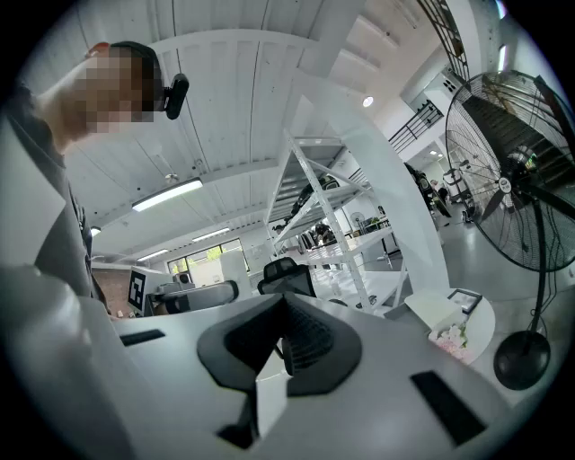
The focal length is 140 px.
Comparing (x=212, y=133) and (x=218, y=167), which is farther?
(x=218, y=167)

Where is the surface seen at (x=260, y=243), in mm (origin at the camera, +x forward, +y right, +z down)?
(4955, -1032, 647)

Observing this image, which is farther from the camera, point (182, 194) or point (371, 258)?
point (371, 258)

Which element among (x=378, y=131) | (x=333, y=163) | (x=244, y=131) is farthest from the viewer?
(x=244, y=131)

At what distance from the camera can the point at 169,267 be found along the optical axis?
3.983m

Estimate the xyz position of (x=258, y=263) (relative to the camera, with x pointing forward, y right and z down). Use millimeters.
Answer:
(4795, -1080, 1394)

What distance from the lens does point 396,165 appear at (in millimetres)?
727

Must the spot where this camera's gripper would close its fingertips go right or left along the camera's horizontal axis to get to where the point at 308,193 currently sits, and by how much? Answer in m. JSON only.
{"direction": "right", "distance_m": 0.190}

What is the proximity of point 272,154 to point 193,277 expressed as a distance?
16.225ft

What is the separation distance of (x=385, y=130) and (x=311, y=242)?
6.572 metres

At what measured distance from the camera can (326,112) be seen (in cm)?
97.5

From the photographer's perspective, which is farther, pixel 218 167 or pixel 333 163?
pixel 218 167

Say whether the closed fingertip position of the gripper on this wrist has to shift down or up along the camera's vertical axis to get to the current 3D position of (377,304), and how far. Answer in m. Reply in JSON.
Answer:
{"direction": "down", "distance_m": 0.465}

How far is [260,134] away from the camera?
1.799 metres

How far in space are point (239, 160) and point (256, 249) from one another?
11.225 ft

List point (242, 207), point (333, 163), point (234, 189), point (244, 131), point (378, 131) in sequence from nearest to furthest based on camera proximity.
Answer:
point (378, 131), point (333, 163), point (244, 131), point (234, 189), point (242, 207)

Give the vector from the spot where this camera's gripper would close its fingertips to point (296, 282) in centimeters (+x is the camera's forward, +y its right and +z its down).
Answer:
(112.0, 8.5, 48.8)

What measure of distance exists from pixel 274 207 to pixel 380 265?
219.7 centimetres

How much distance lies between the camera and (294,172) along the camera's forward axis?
1.262 m

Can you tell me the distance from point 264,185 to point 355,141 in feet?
8.680

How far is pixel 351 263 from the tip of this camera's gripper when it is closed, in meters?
0.726

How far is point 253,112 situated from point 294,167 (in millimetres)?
1052

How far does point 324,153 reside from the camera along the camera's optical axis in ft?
3.735

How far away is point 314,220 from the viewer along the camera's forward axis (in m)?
1.799

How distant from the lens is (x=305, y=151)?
1025 millimetres

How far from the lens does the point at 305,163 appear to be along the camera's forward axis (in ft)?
2.698

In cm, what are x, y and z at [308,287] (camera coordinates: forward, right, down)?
(121.5, 19.8, 58.5)
